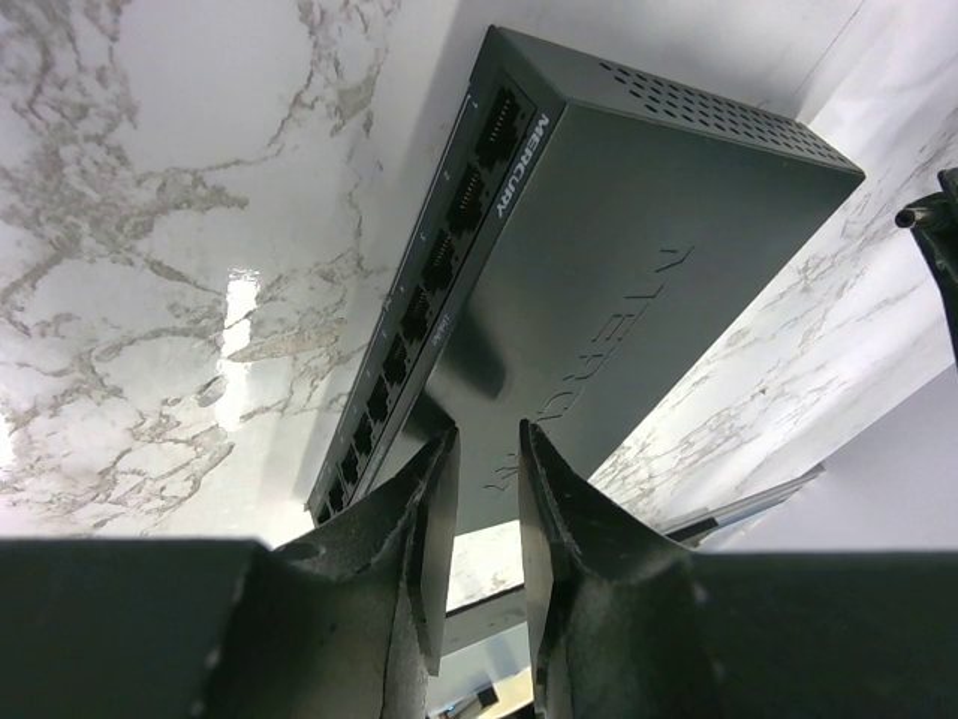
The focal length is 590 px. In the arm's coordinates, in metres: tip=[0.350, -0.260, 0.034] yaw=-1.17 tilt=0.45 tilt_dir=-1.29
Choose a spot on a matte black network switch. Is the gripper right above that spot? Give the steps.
Matte black network switch: pixel (614, 205)
Going straight down, the gripper lands at: (473, 421)
Offset right in the picture ≈ 0.029 m
Offset up in the picture ≈ 0.060 m
Picture right, in the arm's axes = (cos(yaw), sin(yaw)) = (cos(-1.17), sin(-1.17)) = (0.390, -0.921)
Picture up, in the arm's axes = (-sin(yaw), cos(yaw)) = (0.921, 0.390)
Move = offset right × picture right + offset up × picture up = 0.029 × (0.390, -0.921) + 0.060 × (0.921, 0.390) = (0.067, -0.003) m
New position = tip + move = (0.350, -0.260) + (0.067, -0.003) = (0.417, -0.263) m
Distance to move = √(0.067² + (-0.003)²) = 0.067 m
Lined up (within 0.02 m)? 0.067 ≥ 0.02, so no
